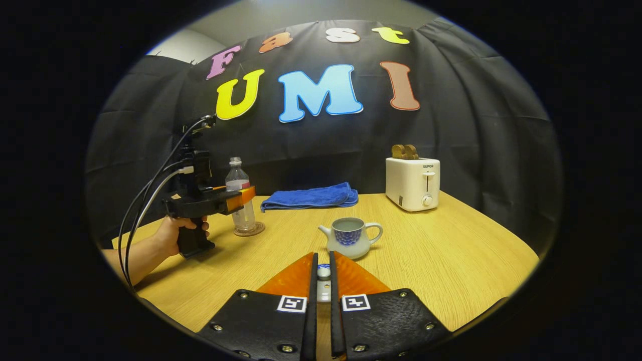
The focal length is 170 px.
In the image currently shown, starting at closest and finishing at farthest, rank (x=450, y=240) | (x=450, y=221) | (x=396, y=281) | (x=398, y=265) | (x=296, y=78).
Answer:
(x=396, y=281), (x=398, y=265), (x=450, y=240), (x=450, y=221), (x=296, y=78)

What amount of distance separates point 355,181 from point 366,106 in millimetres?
361

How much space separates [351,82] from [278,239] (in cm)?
70.7

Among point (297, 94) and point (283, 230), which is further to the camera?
point (297, 94)

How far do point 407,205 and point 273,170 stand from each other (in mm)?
554

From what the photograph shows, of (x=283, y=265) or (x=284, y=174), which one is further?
(x=284, y=174)

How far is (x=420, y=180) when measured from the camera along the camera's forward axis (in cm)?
37.5

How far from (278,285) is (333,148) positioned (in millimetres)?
598

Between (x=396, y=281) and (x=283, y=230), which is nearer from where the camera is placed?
(x=396, y=281)

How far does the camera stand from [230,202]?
235 millimetres

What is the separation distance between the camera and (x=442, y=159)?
559 millimetres

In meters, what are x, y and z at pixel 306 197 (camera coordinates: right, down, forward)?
(-0.057, 0.053, 0.584)

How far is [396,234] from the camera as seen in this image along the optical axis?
0.306 meters

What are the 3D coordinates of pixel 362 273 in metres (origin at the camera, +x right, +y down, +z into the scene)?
(0.030, 0.075, 0.099)

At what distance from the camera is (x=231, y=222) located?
0.436 metres

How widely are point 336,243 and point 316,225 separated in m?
0.165

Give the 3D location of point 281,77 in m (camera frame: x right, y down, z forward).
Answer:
(-0.189, -0.564, 0.574)

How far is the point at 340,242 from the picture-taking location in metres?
0.241

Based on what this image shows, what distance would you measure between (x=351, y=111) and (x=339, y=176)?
12.23 inches

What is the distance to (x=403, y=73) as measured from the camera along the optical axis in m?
0.501

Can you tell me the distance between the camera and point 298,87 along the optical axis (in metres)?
0.576

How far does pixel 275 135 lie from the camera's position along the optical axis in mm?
637

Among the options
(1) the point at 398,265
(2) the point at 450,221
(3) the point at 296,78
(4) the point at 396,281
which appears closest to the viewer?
(4) the point at 396,281
